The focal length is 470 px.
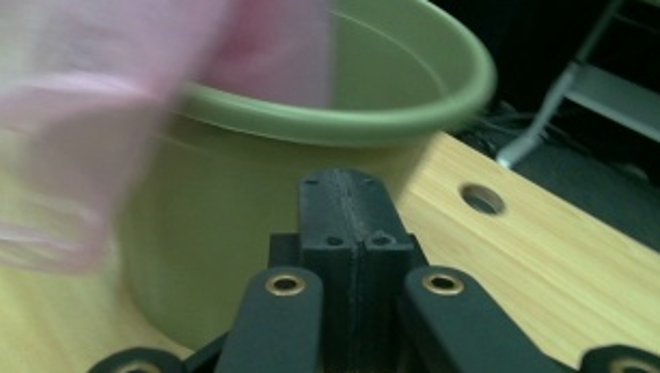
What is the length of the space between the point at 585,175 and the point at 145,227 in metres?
2.067

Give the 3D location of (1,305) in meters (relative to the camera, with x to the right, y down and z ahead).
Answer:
(-0.205, 0.074, 0.280)

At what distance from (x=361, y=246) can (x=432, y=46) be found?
0.236m

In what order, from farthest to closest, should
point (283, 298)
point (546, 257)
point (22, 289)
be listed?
1. point (546, 257)
2. point (22, 289)
3. point (283, 298)

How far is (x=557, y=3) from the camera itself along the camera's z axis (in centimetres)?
168.6

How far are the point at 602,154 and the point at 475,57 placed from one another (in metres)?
2.151

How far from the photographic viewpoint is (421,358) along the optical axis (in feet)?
0.232

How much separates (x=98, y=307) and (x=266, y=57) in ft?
0.701

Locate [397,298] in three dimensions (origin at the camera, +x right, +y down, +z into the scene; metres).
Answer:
(0.011, 0.019, 0.080)

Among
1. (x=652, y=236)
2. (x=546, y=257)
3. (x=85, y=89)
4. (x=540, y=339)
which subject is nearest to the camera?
(x=85, y=89)

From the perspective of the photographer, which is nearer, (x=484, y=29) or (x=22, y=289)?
(x=22, y=289)

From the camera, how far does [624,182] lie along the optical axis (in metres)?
1.995

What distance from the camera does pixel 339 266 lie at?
7.9 cm

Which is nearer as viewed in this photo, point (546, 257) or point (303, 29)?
point (303, 29)

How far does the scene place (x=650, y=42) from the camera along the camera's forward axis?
177.9 cm

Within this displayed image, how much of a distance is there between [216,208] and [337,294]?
0.425 feet

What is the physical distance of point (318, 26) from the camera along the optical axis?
190 millimetres

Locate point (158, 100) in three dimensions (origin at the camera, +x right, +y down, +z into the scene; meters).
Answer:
(-0.053, -0.027, 0.141)

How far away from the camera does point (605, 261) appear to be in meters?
0.472

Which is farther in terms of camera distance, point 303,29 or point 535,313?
point 535,313

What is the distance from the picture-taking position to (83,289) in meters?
0.303

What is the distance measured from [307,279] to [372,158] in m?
0.119

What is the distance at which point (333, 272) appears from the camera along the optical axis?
7.9 centimetres
